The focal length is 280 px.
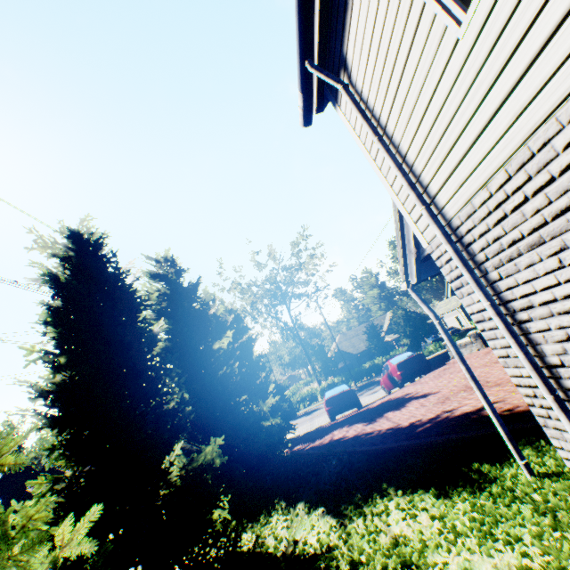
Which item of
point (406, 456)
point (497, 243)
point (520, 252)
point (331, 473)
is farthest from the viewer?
point (331, 473)

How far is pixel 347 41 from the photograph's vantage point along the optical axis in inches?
147

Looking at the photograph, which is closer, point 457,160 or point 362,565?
point 457,160

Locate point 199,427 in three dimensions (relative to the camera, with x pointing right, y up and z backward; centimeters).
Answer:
(-315, -525, -1054)

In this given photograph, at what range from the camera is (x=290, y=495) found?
7215mm

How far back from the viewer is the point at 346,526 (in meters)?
5.43

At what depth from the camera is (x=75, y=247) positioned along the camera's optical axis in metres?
6.89

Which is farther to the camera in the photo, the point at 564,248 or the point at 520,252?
the point at 520,252

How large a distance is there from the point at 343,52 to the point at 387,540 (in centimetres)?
735

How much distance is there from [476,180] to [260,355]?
71.5 feet

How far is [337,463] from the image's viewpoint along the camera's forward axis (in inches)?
294

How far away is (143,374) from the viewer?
6.33 meters

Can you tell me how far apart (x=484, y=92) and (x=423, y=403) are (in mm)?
9474

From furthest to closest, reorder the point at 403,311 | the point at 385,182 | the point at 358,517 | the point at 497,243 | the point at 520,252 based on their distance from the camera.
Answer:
the point at 403,311
the point at 358,517
the point at 385,182
the point at 497,243
the point at 520,252

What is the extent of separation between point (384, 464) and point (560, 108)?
699 centimetres

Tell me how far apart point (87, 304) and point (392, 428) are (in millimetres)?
8712

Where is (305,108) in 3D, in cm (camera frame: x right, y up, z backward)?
(36, 315, -508)

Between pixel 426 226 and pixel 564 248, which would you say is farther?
pixel 426 226

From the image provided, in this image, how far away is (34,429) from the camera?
5.92 feet

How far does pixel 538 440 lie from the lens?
15.6 ft

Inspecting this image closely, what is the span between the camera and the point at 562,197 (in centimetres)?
207

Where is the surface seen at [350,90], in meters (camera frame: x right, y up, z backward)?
(0.95, 2.83, -4.15)

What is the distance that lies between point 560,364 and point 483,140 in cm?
219
